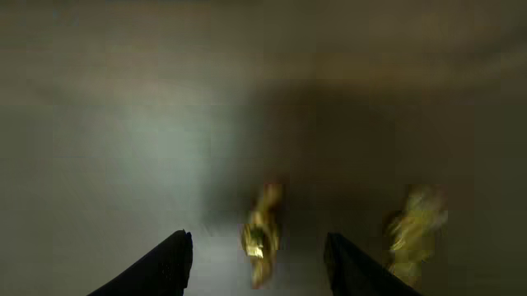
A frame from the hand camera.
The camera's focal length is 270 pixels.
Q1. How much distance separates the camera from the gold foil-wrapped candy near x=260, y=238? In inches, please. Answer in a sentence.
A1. It's roughly 5.9 in from the lens.

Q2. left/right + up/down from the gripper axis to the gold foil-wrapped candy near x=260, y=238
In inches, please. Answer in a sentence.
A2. It's 0.1 in to the left and 1.6 in down.

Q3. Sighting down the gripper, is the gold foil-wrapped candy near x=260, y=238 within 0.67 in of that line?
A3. No.

